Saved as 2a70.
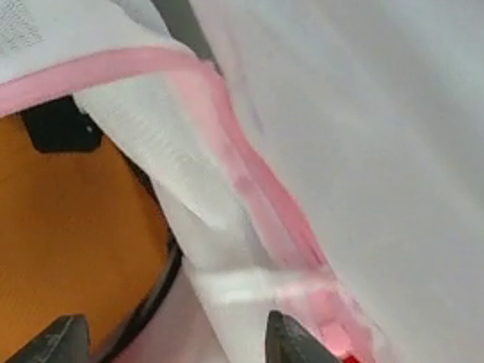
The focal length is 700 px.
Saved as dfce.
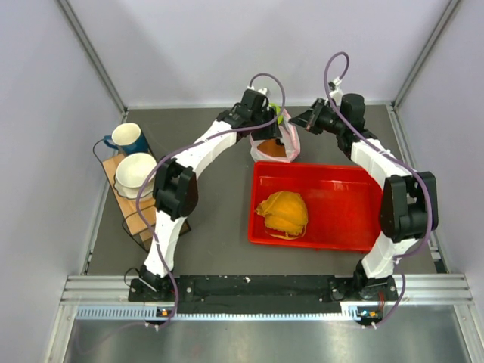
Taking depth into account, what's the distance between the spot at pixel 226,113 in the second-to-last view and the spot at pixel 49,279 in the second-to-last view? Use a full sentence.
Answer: Taking depth into account, the spot at pixel 226,113 in the second-to-last view and the spot at pixel 49,279 in the second-to-last view are 9.5 cm apart.
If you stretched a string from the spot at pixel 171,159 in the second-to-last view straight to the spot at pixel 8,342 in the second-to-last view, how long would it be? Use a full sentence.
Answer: The straight-line distance between the spot at pixel 171,159 in the second-to-last view and the spot at pixel 8,342 in the second-to-last view is 9.6 cm.
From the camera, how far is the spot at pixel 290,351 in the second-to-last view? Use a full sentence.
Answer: From where the picture was taken, the spot at pixel 290,351 in the second-to-last view is about 11.9 cm away.
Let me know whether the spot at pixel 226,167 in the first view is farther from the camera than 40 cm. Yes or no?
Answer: no
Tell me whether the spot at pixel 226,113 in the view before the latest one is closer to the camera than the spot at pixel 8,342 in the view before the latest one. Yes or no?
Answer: yes
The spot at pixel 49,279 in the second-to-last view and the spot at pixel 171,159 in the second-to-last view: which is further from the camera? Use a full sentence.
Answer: Looking at the spot at pixel 49,279 in the second-to-last view and the spot at pixel 171,159 in the second-to-last view, the one further back is the spot at pixel 49,279 in the second-to-last view.
